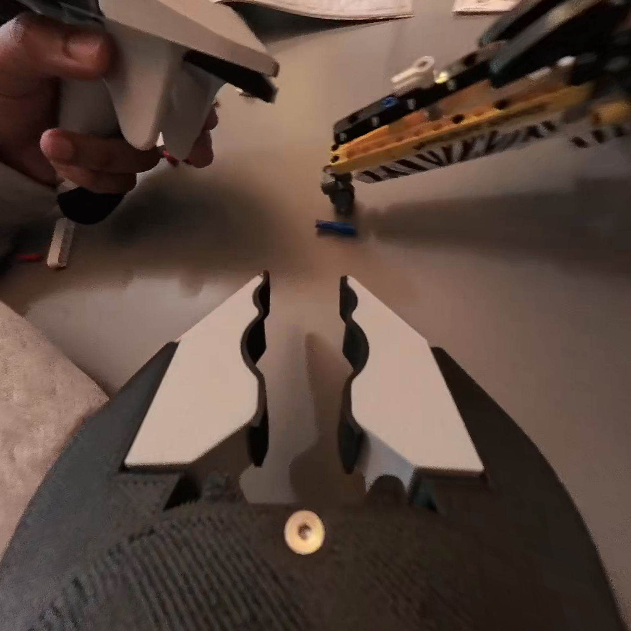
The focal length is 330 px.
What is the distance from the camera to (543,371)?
0.148 m

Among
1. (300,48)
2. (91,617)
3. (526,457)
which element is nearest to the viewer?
(91,617)

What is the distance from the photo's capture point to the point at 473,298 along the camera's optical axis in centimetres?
16.4

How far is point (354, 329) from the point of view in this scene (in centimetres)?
10.5

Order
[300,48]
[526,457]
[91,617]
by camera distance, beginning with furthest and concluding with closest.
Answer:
[300,48], [526,457], [91,617]

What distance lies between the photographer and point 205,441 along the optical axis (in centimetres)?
6.7

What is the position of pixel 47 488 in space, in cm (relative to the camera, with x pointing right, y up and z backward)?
(-4.9, -3.1, -5.9)

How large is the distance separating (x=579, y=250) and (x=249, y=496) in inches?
7.74

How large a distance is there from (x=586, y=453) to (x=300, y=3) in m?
0.355

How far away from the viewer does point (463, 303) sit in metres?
0.164

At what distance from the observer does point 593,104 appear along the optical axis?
0.124 m

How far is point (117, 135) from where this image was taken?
0.564 ft

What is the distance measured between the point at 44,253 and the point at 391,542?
275 mm

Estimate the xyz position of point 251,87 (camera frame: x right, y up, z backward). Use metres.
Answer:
(-0.026, 0.091, -0.127)

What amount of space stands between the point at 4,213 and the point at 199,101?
6.14 inches

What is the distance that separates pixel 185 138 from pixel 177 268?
74 millimetres

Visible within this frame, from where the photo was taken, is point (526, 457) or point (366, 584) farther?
point (526, 457)

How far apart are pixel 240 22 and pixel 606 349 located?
199mm

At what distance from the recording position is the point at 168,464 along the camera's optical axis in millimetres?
63

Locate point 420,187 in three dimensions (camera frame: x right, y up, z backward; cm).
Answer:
(6.1, 7.6, -19.2)

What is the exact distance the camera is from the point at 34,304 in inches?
8.13

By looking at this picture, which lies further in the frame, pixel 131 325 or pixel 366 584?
pixel 131 325
